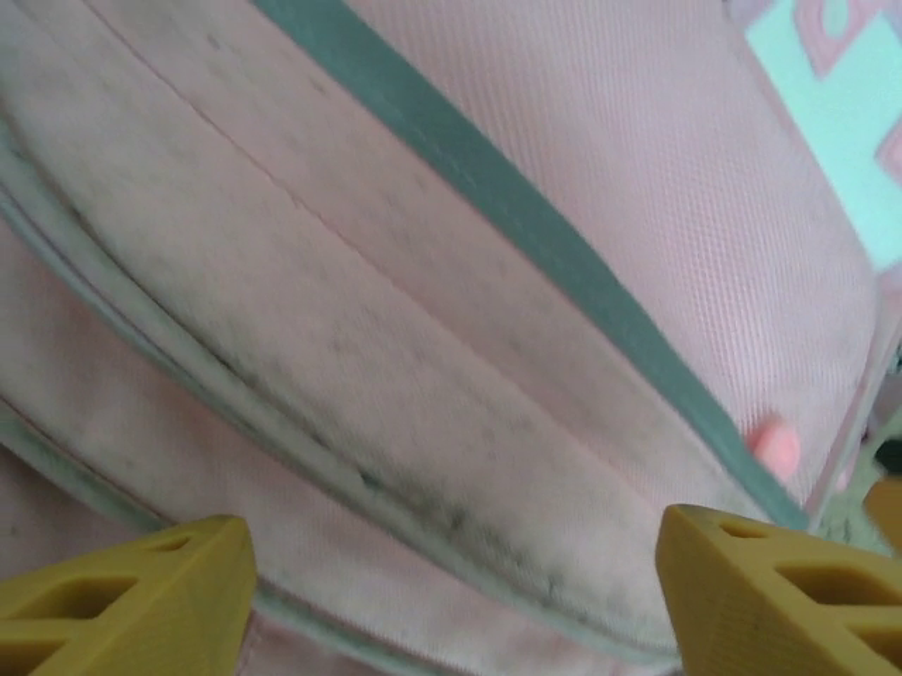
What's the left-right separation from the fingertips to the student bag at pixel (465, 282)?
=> right 0.003 meters
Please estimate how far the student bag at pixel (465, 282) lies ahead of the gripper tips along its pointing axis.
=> roughly 0.028 meters
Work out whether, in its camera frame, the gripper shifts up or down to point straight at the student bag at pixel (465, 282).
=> up
